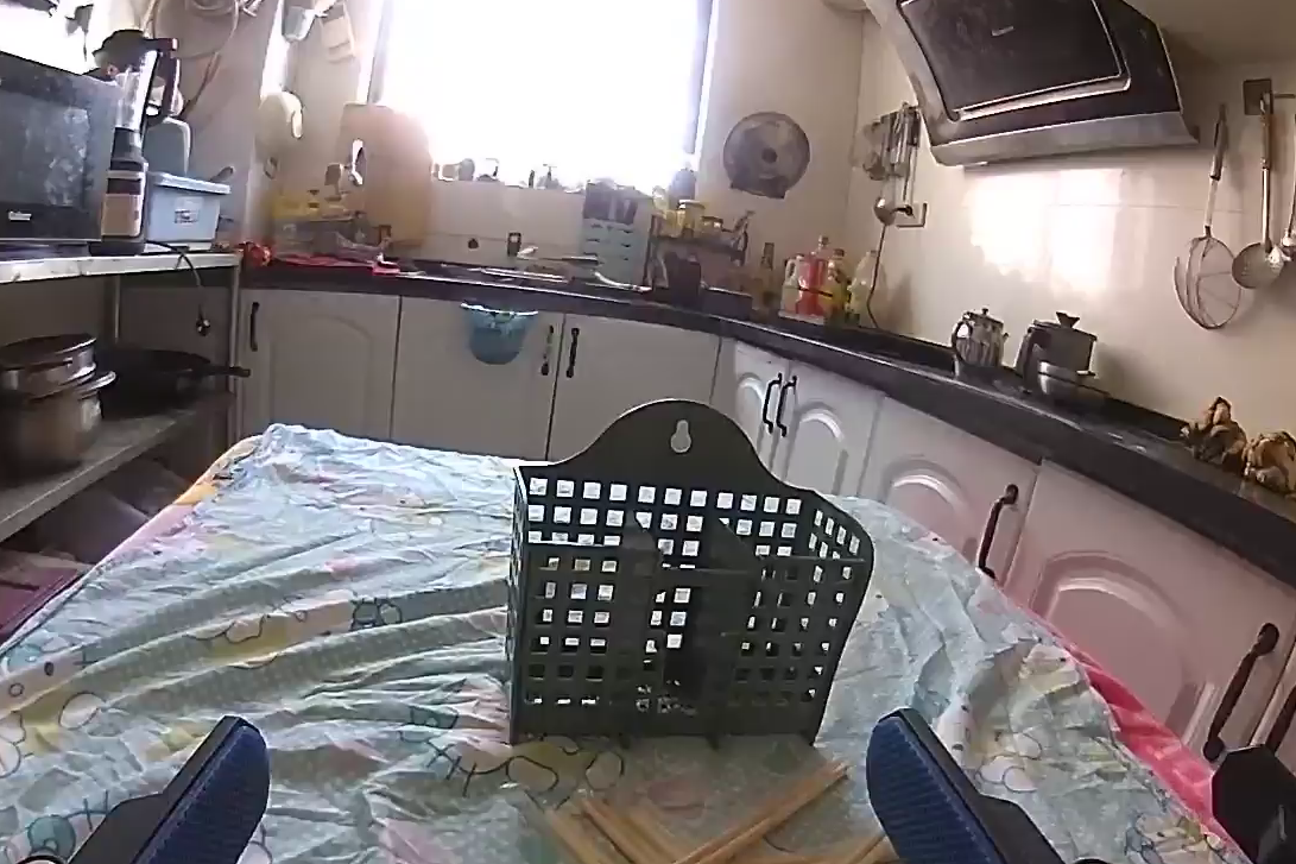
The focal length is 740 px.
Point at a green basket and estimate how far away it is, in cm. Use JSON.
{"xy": [683, 590], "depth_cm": 35.2}
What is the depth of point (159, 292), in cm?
162.6
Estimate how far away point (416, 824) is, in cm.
28.3
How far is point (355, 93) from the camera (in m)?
2.001
